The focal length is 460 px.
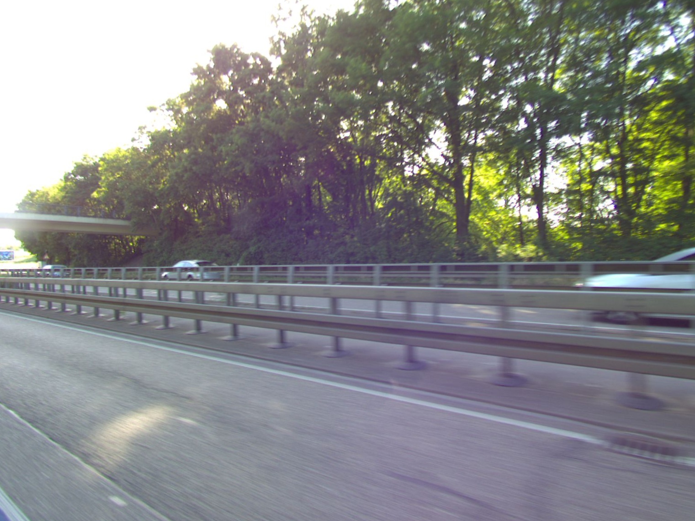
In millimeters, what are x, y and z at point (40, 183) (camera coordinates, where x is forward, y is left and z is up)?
(72377, 50025, 12135)

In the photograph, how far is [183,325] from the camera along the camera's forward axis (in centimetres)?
1071

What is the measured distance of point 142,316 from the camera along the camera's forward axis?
11.5 meters

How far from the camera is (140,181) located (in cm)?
4233

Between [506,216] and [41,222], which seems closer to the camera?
[506,216]

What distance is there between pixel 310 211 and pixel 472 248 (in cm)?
1327

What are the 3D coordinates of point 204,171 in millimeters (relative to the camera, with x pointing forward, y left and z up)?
(30622, 9780, 5848)

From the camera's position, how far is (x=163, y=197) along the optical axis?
39.5 metres

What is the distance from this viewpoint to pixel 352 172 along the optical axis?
34403mm

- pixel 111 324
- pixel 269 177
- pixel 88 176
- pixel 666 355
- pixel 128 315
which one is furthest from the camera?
pixel 88 176

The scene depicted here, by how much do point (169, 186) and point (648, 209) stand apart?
33711 mm

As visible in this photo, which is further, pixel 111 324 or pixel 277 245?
pixel 277 245

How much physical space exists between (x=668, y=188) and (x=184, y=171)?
30.1 m

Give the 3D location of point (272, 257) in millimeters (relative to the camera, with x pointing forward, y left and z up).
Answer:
(33227, 5533, 195)

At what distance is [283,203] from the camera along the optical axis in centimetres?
3371

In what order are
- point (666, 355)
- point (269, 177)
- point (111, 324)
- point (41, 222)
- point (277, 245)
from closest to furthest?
point (666, 355) < point (111, 324) < point (269, 177) < point (277, 245) < point (41, 222)

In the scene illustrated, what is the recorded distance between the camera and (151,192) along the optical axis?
1483 inches

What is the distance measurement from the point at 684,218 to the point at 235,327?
60.5 feet

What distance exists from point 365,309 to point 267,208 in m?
27.8

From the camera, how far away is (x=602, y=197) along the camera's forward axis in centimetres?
2399

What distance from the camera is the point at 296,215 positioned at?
110ft

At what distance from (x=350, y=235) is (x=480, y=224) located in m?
10.5

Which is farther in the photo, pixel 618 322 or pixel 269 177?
pixel 269 177
